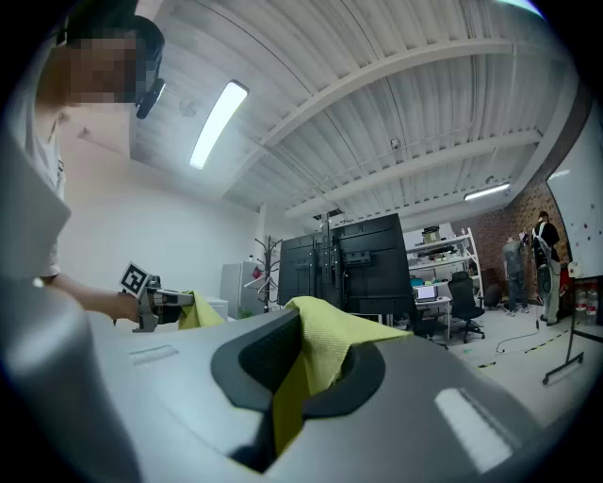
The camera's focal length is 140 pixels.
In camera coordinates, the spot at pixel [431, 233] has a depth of 2.39 metres.
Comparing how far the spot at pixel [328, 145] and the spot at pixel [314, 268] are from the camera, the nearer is the spot at pixel [314, 268].
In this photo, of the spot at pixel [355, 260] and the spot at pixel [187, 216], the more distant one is the spot at pixel [187, 216].
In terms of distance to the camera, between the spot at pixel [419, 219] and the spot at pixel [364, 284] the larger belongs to the spot at pixel [419, 219].
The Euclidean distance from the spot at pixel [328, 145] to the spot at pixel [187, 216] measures 2.40 metres.
